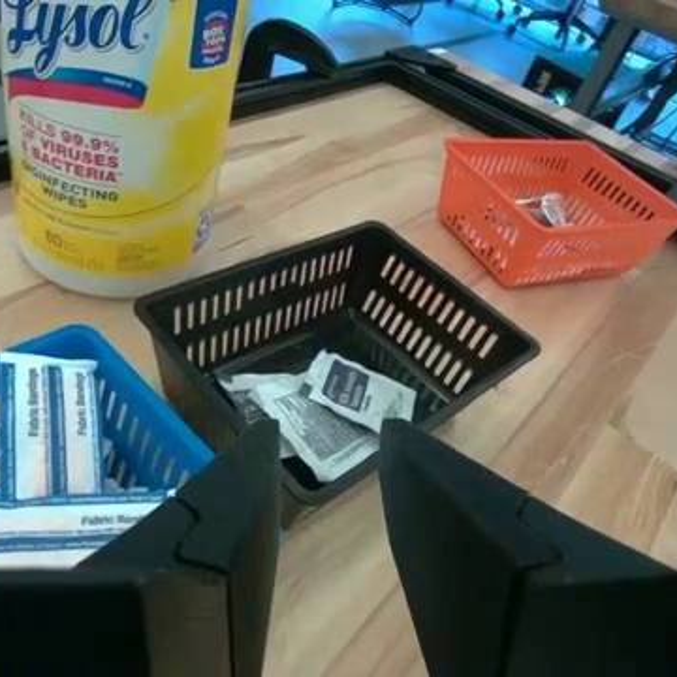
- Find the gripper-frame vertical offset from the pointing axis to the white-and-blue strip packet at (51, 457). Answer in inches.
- Shift 2.1in down.
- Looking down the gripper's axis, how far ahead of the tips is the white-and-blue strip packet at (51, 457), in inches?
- Estimated 3.5in.
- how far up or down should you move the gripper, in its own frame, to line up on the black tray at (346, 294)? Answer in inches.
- Move 1.5in down.
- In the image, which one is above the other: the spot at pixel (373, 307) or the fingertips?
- In the image, the spot at pixel (373, 307) is above the fingertips.
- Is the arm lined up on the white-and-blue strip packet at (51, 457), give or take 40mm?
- no
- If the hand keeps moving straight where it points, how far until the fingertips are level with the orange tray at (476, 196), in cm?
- 34.0cm ahead.
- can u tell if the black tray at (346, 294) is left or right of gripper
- right
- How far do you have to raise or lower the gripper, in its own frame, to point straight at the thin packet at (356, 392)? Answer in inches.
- It's 2.9in down in the gripper's frame.
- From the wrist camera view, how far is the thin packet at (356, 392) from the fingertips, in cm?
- That's about 20.4cm.
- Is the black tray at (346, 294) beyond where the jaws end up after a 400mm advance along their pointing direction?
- no
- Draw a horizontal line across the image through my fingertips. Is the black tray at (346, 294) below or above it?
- In the image, the black tray at (346, 294) is above the fingertips.
